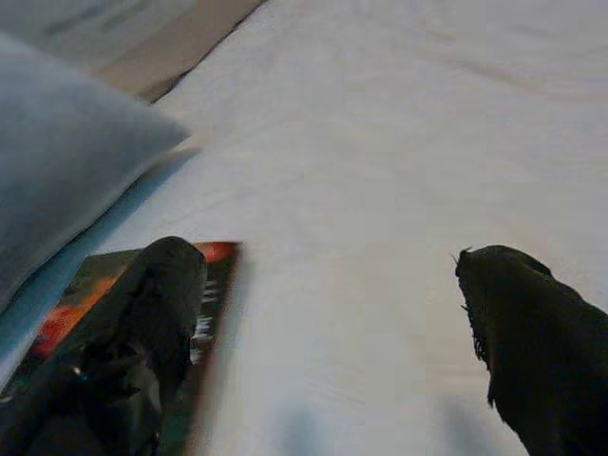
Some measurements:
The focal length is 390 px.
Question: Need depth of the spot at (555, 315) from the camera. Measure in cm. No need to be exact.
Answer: 7 cm

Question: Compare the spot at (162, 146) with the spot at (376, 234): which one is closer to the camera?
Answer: the spot at (376, 234)

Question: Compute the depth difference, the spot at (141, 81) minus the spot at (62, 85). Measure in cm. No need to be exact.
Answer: 25 cm

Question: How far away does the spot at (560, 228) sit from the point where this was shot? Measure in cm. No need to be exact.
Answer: 27 cm

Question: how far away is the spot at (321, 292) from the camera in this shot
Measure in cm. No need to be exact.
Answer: 27 cm

